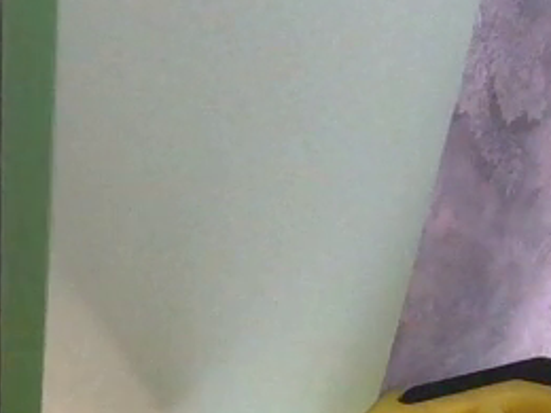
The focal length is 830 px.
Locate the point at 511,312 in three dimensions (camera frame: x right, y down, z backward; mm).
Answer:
(65, 29, -245)

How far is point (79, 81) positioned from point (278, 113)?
0.119ft

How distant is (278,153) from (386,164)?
0.036 metres

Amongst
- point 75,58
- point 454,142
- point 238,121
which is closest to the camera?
point 75,58

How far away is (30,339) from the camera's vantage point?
82mm

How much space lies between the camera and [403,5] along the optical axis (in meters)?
0.126

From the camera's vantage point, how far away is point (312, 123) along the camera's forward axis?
113 millimetres

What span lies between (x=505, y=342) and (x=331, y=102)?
15.6cm

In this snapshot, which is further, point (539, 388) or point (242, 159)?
point (539, 388)

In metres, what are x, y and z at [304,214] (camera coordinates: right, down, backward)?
(0.004, 0.001, -0.121)

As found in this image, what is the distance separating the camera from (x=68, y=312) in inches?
3.28

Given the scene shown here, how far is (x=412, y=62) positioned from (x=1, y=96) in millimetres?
79

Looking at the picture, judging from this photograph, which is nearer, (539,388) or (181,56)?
(181,56)

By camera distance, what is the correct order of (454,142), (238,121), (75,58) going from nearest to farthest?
(75,58)
(238,121)
(454,142)

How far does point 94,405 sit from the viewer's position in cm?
9.3

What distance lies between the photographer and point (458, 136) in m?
0.168

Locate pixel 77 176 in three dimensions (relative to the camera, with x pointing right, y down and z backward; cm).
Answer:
(-1.9, -0.3, -7.8)

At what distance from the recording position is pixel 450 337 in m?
0.208

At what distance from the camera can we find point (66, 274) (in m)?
0.081

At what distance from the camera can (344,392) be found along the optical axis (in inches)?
6.27

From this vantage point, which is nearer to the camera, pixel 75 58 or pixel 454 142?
pixel 75 58
